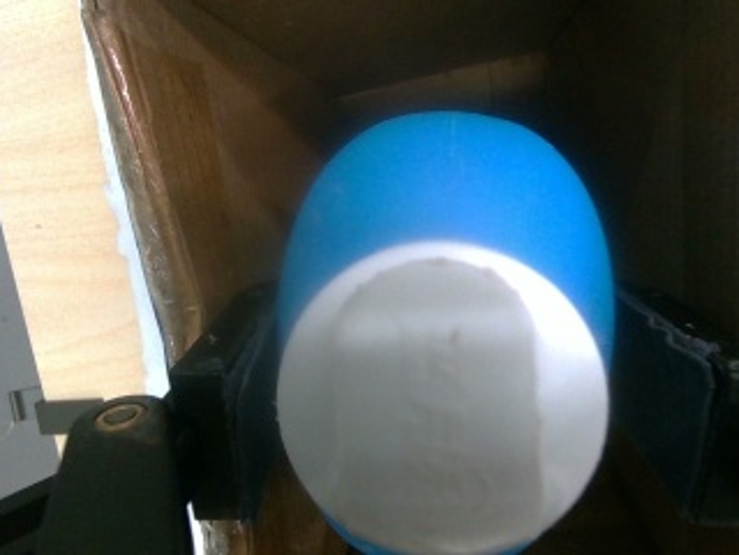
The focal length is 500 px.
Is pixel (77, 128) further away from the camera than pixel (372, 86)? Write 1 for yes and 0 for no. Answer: 1
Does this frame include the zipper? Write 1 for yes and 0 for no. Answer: 0
